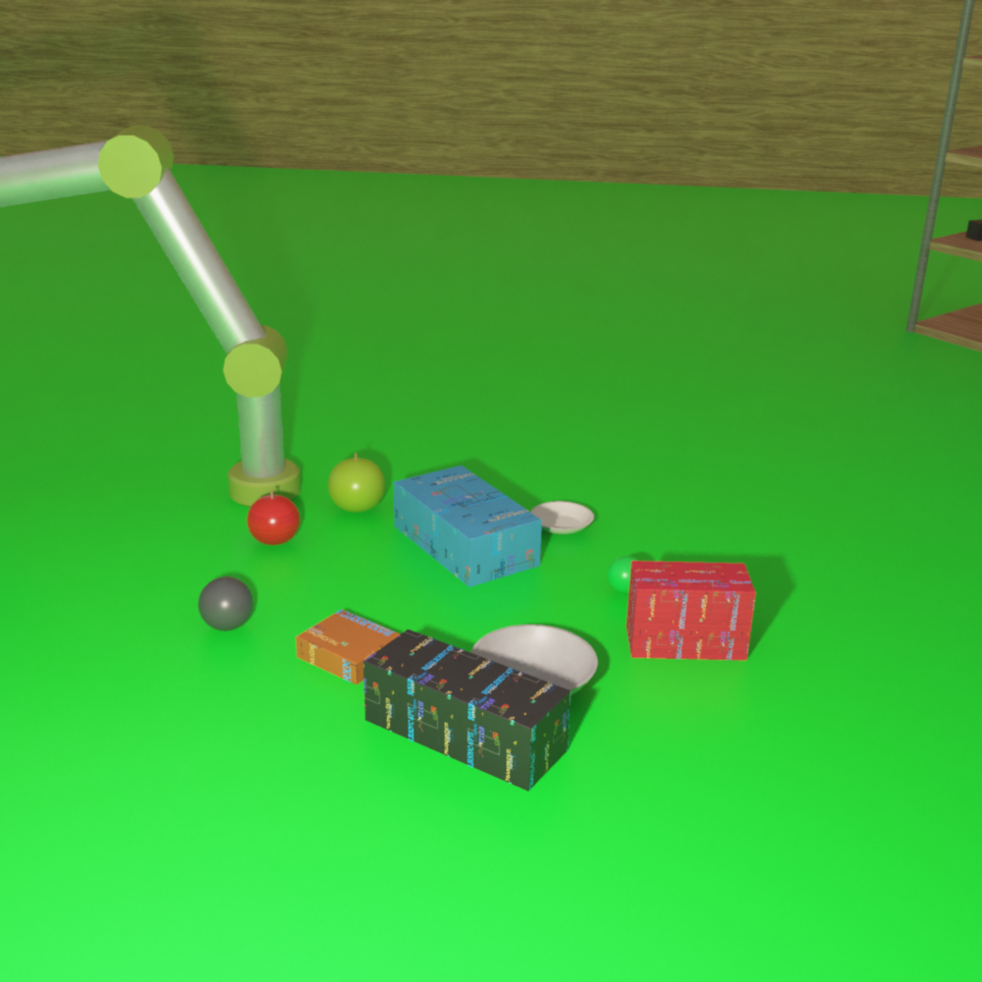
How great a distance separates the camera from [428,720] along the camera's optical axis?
1.059 meters

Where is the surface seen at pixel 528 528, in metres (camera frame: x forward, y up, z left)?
(1.352, -0.043, -0.043)

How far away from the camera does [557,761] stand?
3.471ft

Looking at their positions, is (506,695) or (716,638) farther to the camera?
(716,638)

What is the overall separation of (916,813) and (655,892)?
253 mm

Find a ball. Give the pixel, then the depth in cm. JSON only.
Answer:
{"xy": [225, 603], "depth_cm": 121.1}

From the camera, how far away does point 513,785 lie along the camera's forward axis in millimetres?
1028

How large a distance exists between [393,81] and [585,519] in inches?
93.23

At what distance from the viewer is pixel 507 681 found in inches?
41.52

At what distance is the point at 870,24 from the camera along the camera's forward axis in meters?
3.245

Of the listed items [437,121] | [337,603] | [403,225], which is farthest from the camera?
[437,121]

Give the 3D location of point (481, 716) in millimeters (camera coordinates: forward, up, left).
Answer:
(1019, -194, 8)

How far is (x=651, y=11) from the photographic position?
329.6 centimetres

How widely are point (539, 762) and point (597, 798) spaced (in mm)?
58

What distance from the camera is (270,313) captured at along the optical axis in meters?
2.259

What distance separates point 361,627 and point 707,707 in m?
0.353

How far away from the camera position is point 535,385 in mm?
1933
